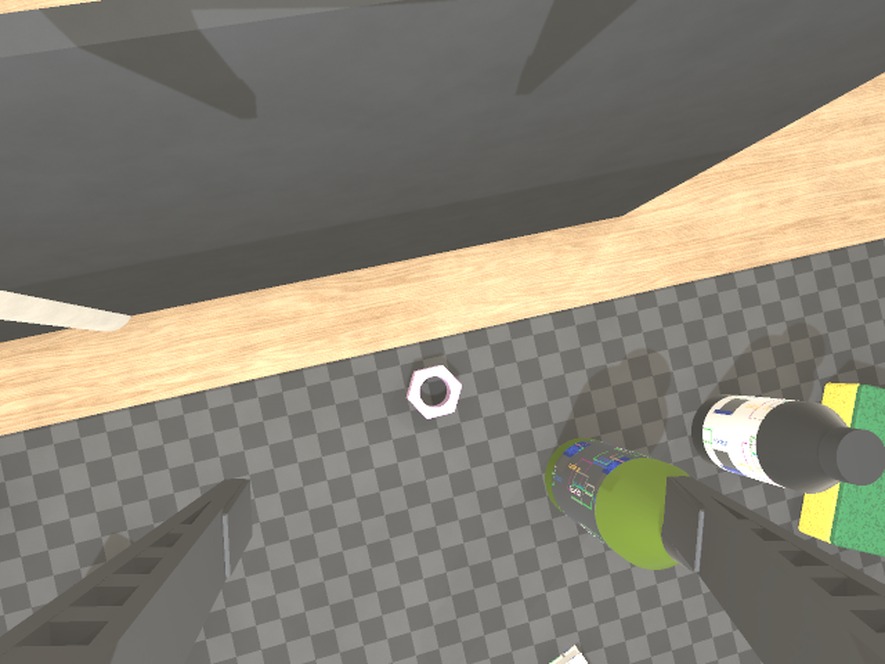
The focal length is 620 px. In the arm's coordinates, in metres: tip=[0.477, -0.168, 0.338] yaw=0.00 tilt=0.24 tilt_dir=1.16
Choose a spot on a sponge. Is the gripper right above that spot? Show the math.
Sponge: pixel (845, 502)
Spot straight below the gripper: (393, 410)
Error right in the image: about 0.307 m
Error up in the image: about -0.063 m
Image right, in the arm's axes = (cos(yaw), sin(yaw)) = (cos(0.00), sin(0.00)) = (1.000, 0.000)
Image up, in the arm's axes = (-sin(yaw), cos(yaw)) = (0.000, 1.000)
Move = error right * image right + error up * image up = 0.307 * (1.000, 0.000) + (-0.063) * (0.000, 1.000) = (0.307, -0.063) m
New position = tip + move = (0.477, -0.168) + (0.307, -0.063) = (0.784, -0.231) m
Distance to move = sqrt(0.307^2 + (-0.063)^2) = 0.313 m
Lined up (within 0.02 m)? 0.313 >= 0.02, so no
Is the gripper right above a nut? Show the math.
Nut: pixel (448, 400)
Spot straight below the gripper: (393, 410)
Error right in the image: about 0.035 m
Error up in the image: about 0.007 m
Image right, in the arm's axes = (cos(yaw), sin(yaw)) = (cos(0.00), sin(0.00)) = (1.000, 0.000)
Image up, in the arm's axes = (-sin(yaw), cos(yaw)) = (0.000, 1.000)
Move = error right * image right + error up * image up = 0.035 * (1.000, 0.000) + 0.007 * (0.000, 1.000) = (0.035, 0.007) m
New position = tip + move = (0.477, -0.168) + (0.035, 0.007) = (0.512, -0.161) m
Distance to move = sqrt(0.035^2 + 0.007^2) = 0.036 m
Lined up (within 0.02 m)? 0.036 >= 0.02, so no
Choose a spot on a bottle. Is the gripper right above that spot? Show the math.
Bottle: pixel (616, 498)
Spot straight below the gripper: (393, 410)
Error right in the image: about 0.110 m
Error up in the image: about -0.039 m
Image right, in the arm's axes = (cos(yaw), sin(yaw)) = (cos(0.00), sin(0.00)) = (1.000, 0.000)
Image up, in the arm's axes = (-sin(yaw), cos(yaw)) = (0.000, 1.000)
Move = error right * image right + error up * image up = 0.110 * (1.000, 0.000) + (-0.039) * (0.000, 1.000) = (0.110, -0.039) m
New position = tip + move = (0.477, -0.168) + (0.110, -0.039) = (0.587, -0.207) m
Distance to move = sqrt(0.110^2 + (-0.039)^2) = 0.117 m
Lined up (within 0.02 m)? 0.117 >= 0.02, so no
